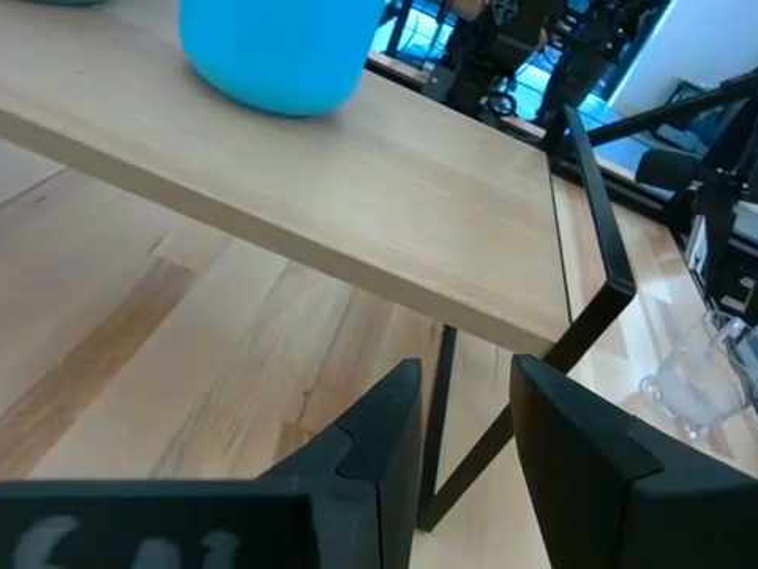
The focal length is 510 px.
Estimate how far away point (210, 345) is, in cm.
31.0
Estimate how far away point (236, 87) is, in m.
0.22
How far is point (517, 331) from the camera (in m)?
0.19
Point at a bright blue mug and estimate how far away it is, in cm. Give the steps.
Pixel: (277, 49)
Edge pixels: (187, 58), (363, 58)
Apparent size = 363 - 187 = 176 px
True size ≈ 7.8 cm
Depth = focal length × true size / apparent size = 510 × 7.8 / 176 = 22.6 cm
